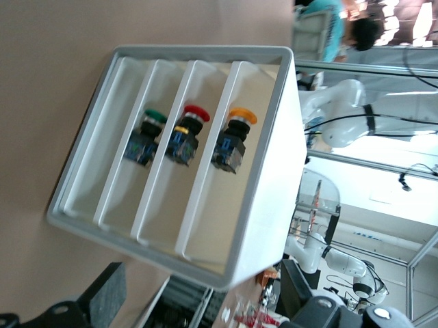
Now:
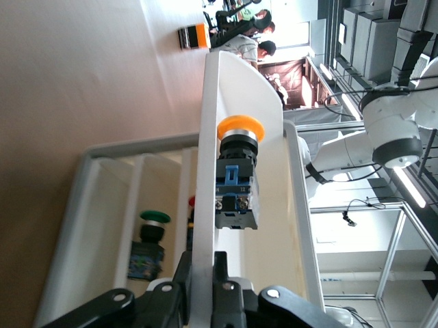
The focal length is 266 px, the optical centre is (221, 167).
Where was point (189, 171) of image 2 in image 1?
[188, 81]
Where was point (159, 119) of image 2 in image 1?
[205, 30]
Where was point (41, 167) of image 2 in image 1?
[73, 55]
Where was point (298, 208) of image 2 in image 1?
[263, 132]
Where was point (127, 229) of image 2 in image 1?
[131, 121]
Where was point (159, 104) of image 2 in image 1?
[207, 15]
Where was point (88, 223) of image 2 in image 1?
[108, 110]
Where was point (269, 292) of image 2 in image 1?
on the gripper
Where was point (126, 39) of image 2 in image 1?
out of view
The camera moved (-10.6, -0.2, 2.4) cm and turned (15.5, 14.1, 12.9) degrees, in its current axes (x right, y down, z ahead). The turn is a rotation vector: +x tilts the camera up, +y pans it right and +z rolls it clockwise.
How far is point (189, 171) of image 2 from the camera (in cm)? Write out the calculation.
Match in image 1: (188, 81)
Lens distortion: small
Corrected for the turn = (188, 81) rotated by (-15.5, -14.1, -12.9) degrees = (110, 169)
Parallax in x = 110 - 189 = -79 px
Pixels from centre = 110 - 221 = -111 px
Depth = (focal length · move right - pixels from centre · move ahead) / parallax = (266 · (-10.6) - (-111) · 2.4) / (-79) = (-2819.6 - (-266.4)) / (-79) = -2553.2 / (-79) = 32.3 cm
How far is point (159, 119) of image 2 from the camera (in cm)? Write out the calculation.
Match in image 1: (205, 30)
Lens distortion: small
Corrected for the turn = (205, 30) rotated by (-15.5, -14.1, -12.9) degrees = (120, 120)
Parallax in x = 120 - 159 = -39 px
Pixels from centre = 120 - 221 = -101 px
Depth = (focal length · move right - pixels from centre · move ahead) / parallax = (266 · (-10.6) - (-101) · 2.4) / (-39) = (-2819.6 - (-242.4)) / (-39) = -2577.2 / (-39) = 66.1 cm
